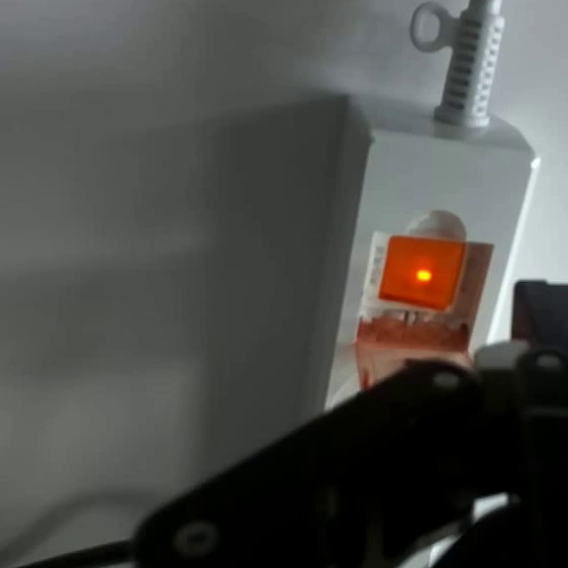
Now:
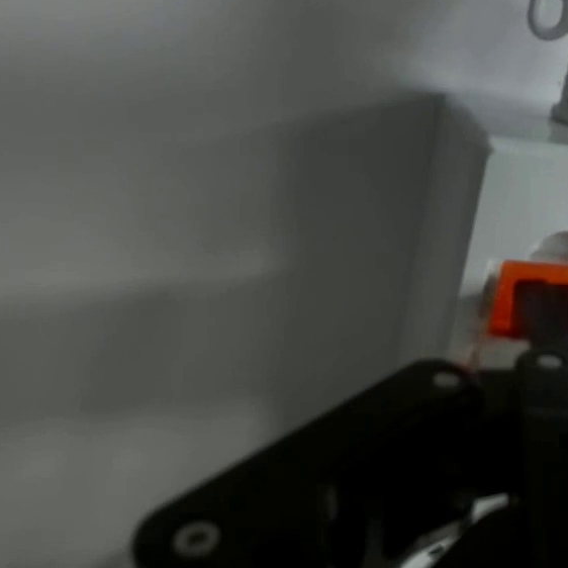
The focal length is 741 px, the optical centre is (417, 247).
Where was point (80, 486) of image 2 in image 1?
[30, 440]
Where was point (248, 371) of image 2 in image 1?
[181, 337]
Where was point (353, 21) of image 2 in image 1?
[268, 33]
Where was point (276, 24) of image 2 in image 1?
[201, 35]
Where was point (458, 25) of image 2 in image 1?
[358, 38]
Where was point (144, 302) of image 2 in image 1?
[87, 274]
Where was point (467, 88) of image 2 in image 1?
[368, 92]
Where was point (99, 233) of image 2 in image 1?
[48, 212]
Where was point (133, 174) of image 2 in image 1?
[78, 161]
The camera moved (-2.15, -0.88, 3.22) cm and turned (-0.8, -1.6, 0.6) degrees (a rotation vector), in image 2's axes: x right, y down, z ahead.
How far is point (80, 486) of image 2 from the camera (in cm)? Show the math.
Match in image 1: (30, 440)
Lens distortion: small
Without the rotation = (30, 440) rotated by (0.8, 1.6, -0.6) degrees = (59, 430)
Shift in y = 430 - 486 = -56 px
Pixels from centre = 430 - 247 = 183 px
Depth = (focal length × move down - pixels from centre × move ahead) / shift = (741 × (-0.88) - 183 × 3.22) / (-56) = (-652.08 - 589.26) / (-56) = -1241.34 / (-56) = 22.2 cm
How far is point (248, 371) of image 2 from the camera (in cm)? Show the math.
Match in image 1: (181, 337)
Lens distortion: small
Without the rotation = (181, 337) rotated by (0.8, 1.6, -0.6) degrees = (205, 328)
Shift in x = 205 - 248 = -43 px
Pixels from centre = 205 - 417 = -212 px
Depth = (focal length × move right - pixels from centre × move ahead) / shift = (741 × (-2.15) - (-212) × 3.22) / (-43) = (-1593.15 - (-682.64)) / (-43) = -910.51 / (-43) = 21.2 cm
